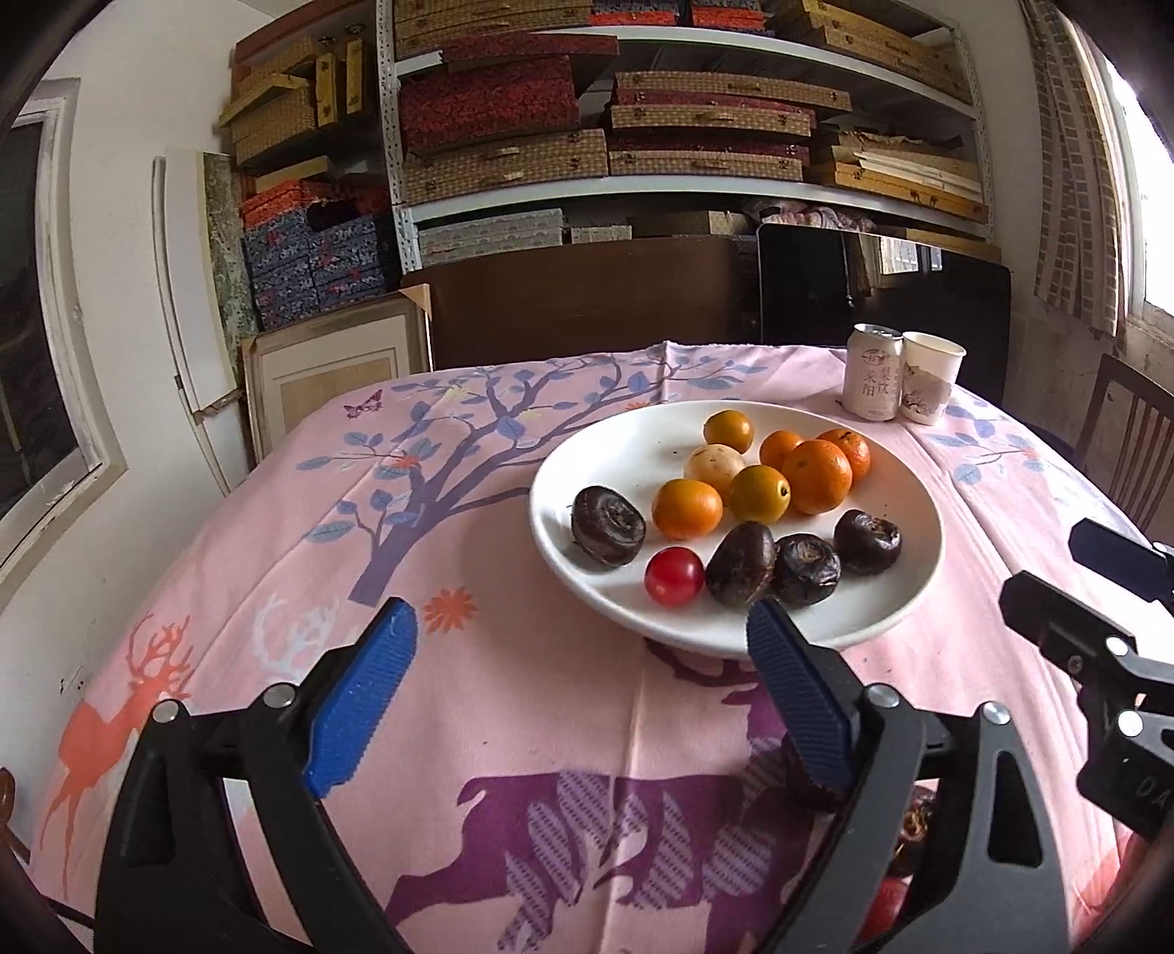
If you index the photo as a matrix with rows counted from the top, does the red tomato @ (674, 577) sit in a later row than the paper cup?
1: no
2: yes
2
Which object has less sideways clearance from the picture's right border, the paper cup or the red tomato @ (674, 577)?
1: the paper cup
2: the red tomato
1
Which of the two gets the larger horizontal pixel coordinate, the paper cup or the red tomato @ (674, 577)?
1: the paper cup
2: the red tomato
1
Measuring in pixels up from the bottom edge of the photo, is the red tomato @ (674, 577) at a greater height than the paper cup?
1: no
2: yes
1
